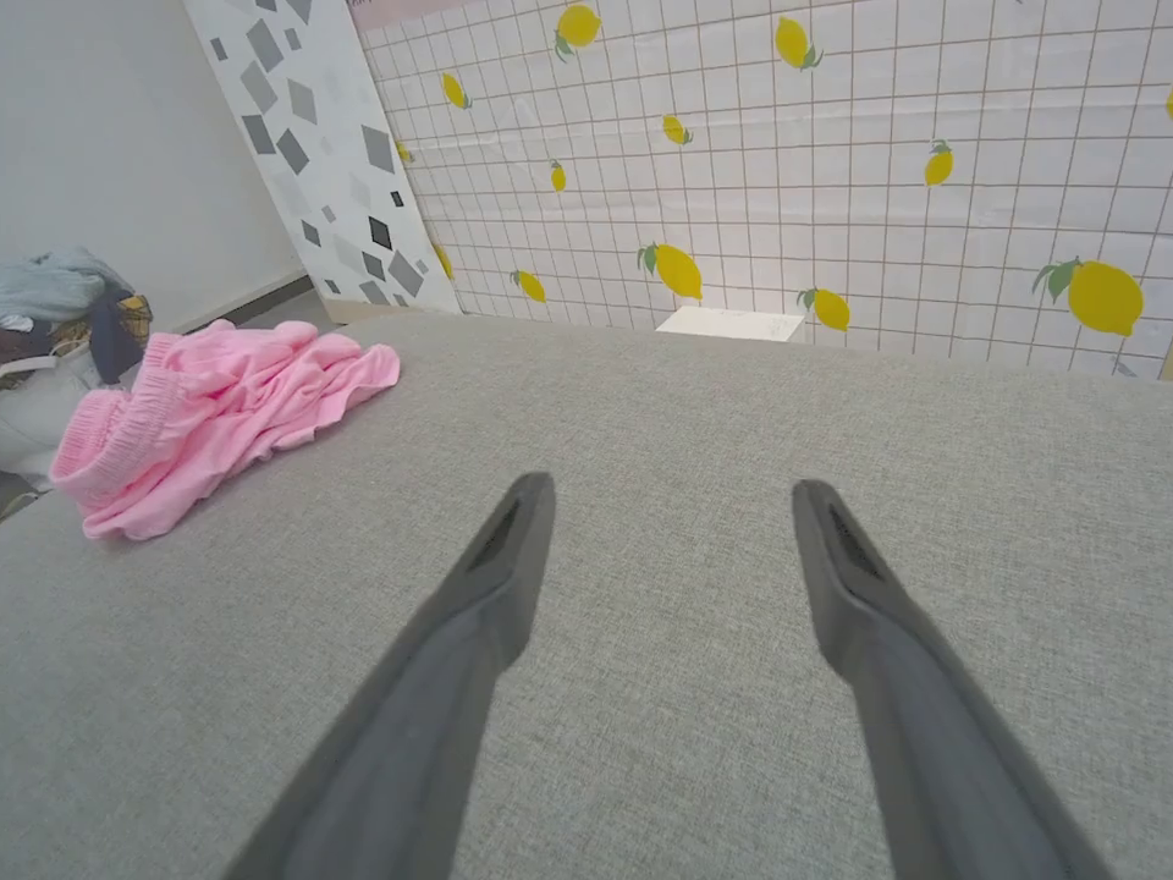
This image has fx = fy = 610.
Tell me the actual length of the shorts. Tell me briefly.
Somewhere around 16.9 cm.

